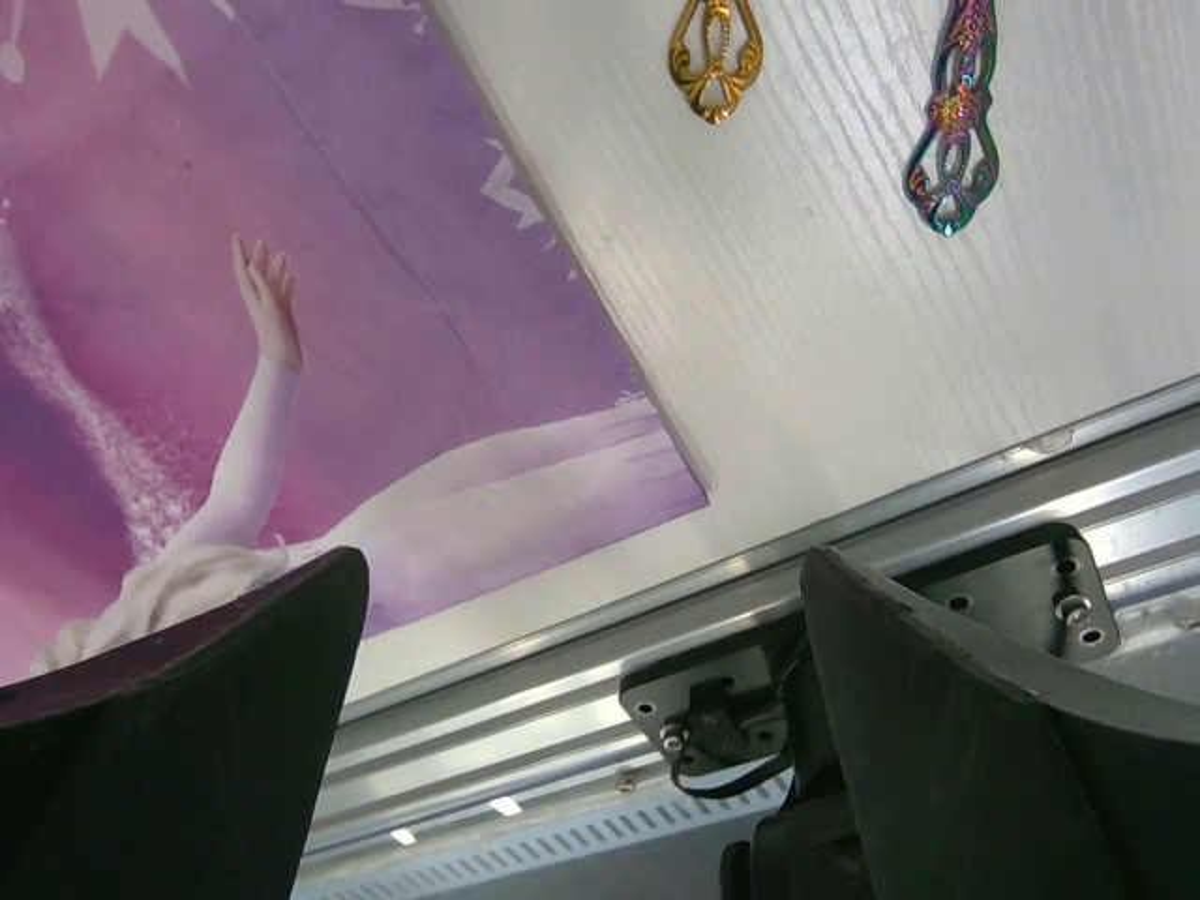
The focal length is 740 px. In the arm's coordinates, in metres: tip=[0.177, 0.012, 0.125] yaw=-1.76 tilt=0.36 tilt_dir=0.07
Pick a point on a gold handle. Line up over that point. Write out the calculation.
Gold handle: at (713, 53)
Going straight down, the gripper lands at: (617, 349)
Error right in the picture ≈ 0.024 m
Error up in the picture ≈ 0.088 m
Picture right, in the arm's axes = (cos(yaw), sin(yaw)) = (cos(-1.76), sin(-1.76)) = (-0.188, -0.982)
Picture up, in the arm's axes = (-sin(yaw), cos(yaw)) = (0.982, -0.188)
Move = error right × picture right + error up × picture up = 0.024 × (-0.188, -0.982) + 0.088 × (0.982, -0.188) = (0.082, -0.040) m
Target = tip + move = (0.177, 0.012) + (0.082, -0.040) = (0.259, -0.028) m
Length of the move = √(0.082² + (-0.040)²) = 0.091 m
Lined up before moving (within 0.02 m)? 0.091 ≥ 0.02, so no
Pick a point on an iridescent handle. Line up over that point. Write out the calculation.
Iridescent handle: at (951, 117)
Going straight down, the gripper lands at: (617, 349)
Error right in the picture ≈ 0.092 m
Error up in the picture ≈ 0.074 m
Picture right, in the arm's axes = (cos(yaw), sin(yaw)) = (cos(-1.76), sin(-1.76)) = (-0.188, -0.982)
Picture up, in the arm's axes = (-sin(yaw), cos(yaw)) = (0.982, -0.188)
Move = error right × picture right + error up × picture up = 0.092 × (-0.188, -0.982) + 0.074 × (0.982, -0.188) = (0.055, -0.104) m
Target = tip + move = (0.177, 0.012) + (0.055, -0.104) = (0.232, -0.092) m
Length of the move = √(0.055² + (-0.104)²) = 0.118 m
Lined up before moving (within 0.02 m)? 0.118 ≥ 0.02, so no
